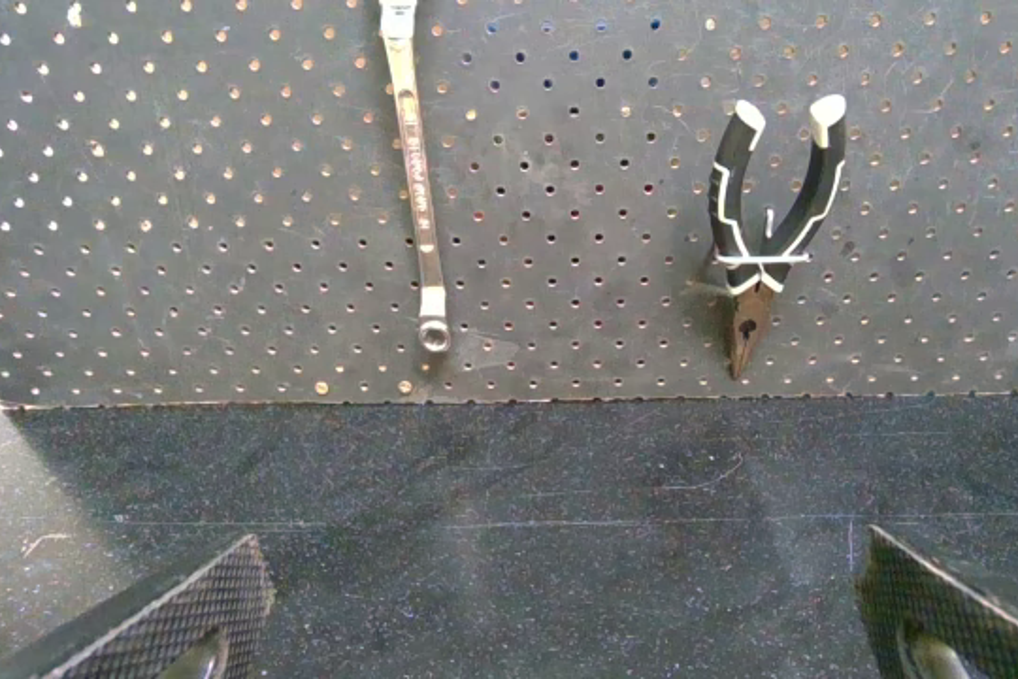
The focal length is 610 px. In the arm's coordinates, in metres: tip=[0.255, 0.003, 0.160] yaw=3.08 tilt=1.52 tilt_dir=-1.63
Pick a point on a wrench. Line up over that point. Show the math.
Wrench: pixel (415, 170)
Going straight down, the gripper lands: below the image
Error right in the image: about -0.082 m
Error up in the image: about 0.233 m
Image right, in the arm's axes = (cos(yaw), sin(yaw)) = (cos(3.08), sin(3.08)) = (-0.998, 0.062)
Image up, in the arm's axes = (-sin(yaw), cos(yaw)) = (-0.062, -0.998)
Move = error right * image right + error up * image up = -0.082 * (-0.998, 0.062) + 0.233 * (-0.062, -0.998) = (0.067, -0.238) m
Target = tip + move = (0.255, 0.003) + (0.067, -0.238) = (0.322, -0.235) m
Distance to move = sqrt(0.067^2 + (-0.238)^2) = 0.247 m
Lined up before moving (within 0.02 m)? 0.247 >= 0.02, so no
